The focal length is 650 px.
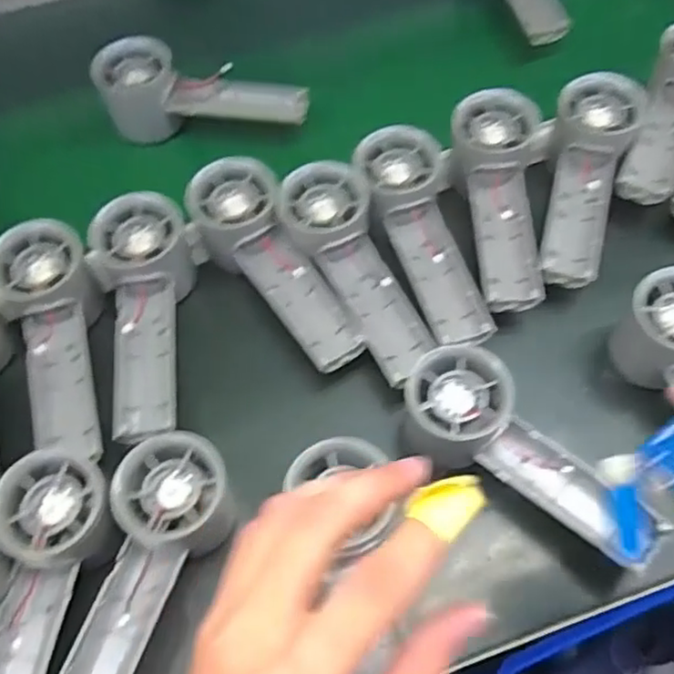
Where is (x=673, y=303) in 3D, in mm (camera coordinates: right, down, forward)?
(201, -19, 390)

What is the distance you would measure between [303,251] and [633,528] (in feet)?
0.844

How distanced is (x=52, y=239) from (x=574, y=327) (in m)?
0.345

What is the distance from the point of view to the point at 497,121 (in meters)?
0.470

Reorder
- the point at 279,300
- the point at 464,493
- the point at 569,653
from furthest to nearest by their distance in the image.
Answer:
1. the point at 569,653
2. the point at 279,300
3. the point at 464,493

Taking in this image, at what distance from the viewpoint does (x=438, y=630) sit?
20.6 cm

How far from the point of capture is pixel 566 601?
0.358 m

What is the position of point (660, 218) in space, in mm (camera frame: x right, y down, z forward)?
(228, -83, 464)

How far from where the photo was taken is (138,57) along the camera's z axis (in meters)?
0.523

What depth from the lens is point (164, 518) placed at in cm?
33.3

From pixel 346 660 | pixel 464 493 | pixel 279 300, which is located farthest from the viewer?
pixel 279 300

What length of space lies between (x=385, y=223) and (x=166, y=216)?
0.144 m

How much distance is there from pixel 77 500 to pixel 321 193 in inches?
9.68

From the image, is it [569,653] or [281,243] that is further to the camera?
[569,653]

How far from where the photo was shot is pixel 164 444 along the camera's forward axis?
351 mm

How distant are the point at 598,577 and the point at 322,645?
24.1 centimetres

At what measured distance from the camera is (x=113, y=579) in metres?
0.335

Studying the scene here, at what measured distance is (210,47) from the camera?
114.8 cm

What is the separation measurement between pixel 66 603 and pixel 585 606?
0.283 m

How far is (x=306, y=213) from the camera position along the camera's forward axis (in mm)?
433

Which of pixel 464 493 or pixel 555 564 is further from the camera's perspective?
pixel 555 564

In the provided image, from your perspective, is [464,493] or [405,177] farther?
[405,177]

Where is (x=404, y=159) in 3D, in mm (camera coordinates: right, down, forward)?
(46, -120, 451)
